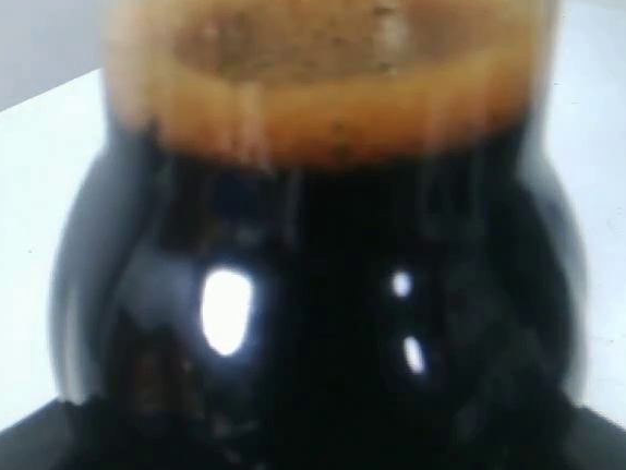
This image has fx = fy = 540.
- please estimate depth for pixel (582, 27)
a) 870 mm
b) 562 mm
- b
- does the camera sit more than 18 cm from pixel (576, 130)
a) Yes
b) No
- a
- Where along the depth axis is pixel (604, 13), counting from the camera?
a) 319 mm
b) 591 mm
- b
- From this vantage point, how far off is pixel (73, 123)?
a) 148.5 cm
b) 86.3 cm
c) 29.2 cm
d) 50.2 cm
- d
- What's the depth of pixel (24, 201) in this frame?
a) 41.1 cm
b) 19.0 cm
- a
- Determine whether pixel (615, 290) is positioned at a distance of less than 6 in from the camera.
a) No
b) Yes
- a
